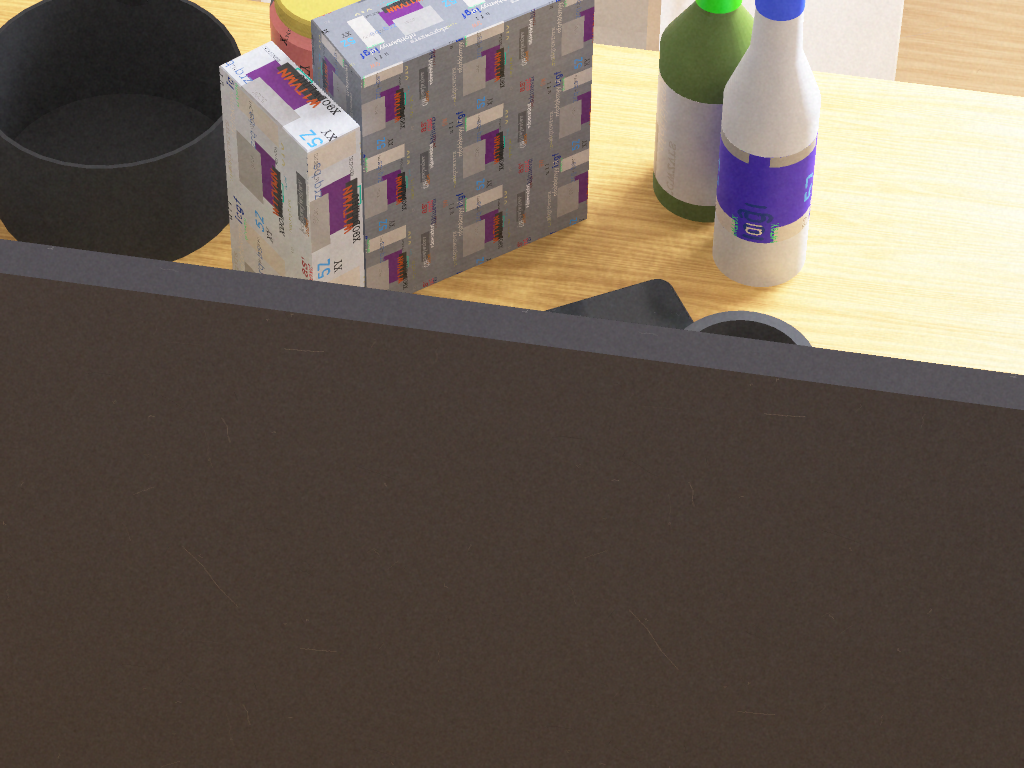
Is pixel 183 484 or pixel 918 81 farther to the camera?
pixel 918 81

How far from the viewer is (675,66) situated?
2313 mm

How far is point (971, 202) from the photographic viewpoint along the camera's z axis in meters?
2.41

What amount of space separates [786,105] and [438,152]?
0.21 meters

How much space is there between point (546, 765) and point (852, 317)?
0.63 m

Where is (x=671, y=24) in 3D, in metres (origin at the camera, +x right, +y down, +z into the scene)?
(0.100, -0.226, 2.329)

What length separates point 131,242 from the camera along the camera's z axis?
7.684 ft

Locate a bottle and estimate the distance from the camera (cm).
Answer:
(767,152), 227.0 cm

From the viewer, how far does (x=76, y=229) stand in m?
2.33

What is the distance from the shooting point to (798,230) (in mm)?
2333

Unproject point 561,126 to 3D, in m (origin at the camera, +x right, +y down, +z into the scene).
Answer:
(0.031, -0.161, 2.320)

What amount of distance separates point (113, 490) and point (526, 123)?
0.67 meters

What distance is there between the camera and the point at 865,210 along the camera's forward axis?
2405 mm

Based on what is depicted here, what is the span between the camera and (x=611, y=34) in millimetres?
3794

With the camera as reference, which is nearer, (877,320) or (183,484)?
(183,484)

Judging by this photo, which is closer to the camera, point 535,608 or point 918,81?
point 535,608

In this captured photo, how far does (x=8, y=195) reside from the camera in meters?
2.35

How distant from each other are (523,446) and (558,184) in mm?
750
